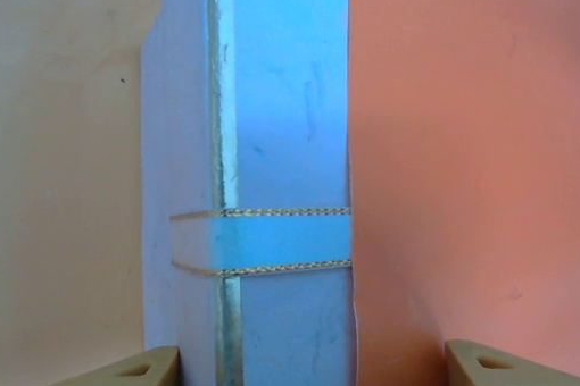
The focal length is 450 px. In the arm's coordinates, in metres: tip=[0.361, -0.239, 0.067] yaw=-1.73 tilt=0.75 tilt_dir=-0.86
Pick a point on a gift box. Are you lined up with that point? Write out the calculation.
Gift box: pixel (247, 226)
Spot straight below the gripper: (310, 365)
Offset right in the image ≈ -0.023 m
Offset up in the image ≈ 0.029 m
Image right, in the arm's axes = (cos(yaw), sin(yaw)) = (cos(-1.73), sin(-1.73)) = (-0.159, -0.987)
Image up, in the arm's axes = (-sin(yaw), cos(yaw)) = (0.987, -0.159)
Move = offset right * image right + offset up * image up = -0.023 * (-0.159, -0.987) + 0.029 * (0.987, -0.159) = (0.032, 0.018) m
Target = tip + move = (0.361, -0.239) + (0.032, 0.018) = (0.393, -0.221) m
Length of the move = sqrt(0.032^2 + 0.018^2) = 0.037 m
Lined up (within 0.02 m)? 0.037 >= 0.02, so no
